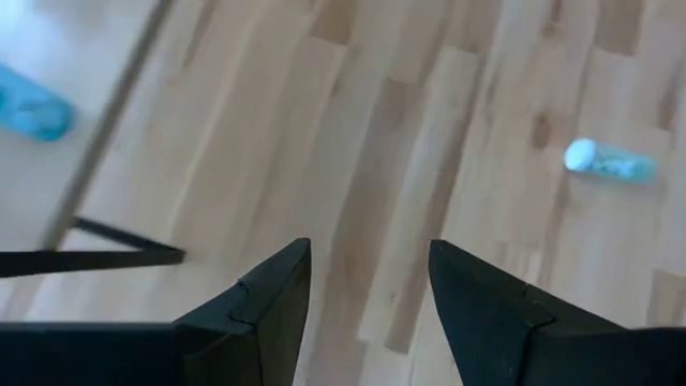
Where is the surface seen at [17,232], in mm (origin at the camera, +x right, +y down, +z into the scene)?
(-145, 16, 152)

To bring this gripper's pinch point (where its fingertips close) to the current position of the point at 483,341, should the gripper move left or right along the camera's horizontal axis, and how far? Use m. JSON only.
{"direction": "right", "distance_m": 0.020}

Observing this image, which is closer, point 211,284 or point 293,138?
point 211,284

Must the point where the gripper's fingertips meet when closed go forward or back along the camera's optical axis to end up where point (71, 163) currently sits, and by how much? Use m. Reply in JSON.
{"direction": "forward", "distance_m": 0.047}

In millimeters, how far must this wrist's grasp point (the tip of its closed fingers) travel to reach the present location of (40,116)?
163

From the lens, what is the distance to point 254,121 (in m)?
0.312

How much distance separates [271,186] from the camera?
302 millimetres

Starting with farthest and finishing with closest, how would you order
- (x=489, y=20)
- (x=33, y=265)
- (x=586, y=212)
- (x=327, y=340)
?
(x=489, y=20) → (x=586, y=212) → (x=327, y=340) → (x=33, y=265)

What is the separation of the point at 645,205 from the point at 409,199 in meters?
0.208

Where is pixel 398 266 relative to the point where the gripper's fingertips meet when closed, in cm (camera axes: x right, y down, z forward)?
(3.4, 4.0, 18.1)

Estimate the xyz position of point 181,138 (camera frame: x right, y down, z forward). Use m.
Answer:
(-0.146, -0.051, 0.309)

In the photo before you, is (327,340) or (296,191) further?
(296,191)

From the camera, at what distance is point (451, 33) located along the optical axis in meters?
0.331

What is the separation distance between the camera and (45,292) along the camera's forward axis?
281 millimetres

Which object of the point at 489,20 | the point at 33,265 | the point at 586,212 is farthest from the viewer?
the point at 489,20

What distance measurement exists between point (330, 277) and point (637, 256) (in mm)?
263

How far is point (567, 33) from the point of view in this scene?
1.088 feet

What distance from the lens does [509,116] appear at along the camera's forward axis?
0.316m

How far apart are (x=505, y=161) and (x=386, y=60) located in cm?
14.3

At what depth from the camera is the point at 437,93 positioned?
0.320 meters

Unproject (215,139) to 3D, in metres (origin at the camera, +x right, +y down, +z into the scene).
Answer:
(-0.115, -0.050, 0.309)

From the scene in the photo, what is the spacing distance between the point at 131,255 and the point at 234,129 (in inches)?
5.60

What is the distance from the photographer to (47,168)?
15.7cm

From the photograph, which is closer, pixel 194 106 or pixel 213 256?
pixel 213 256

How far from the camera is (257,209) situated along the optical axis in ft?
0.977

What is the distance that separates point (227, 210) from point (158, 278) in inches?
3.09

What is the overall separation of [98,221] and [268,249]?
0.148 m
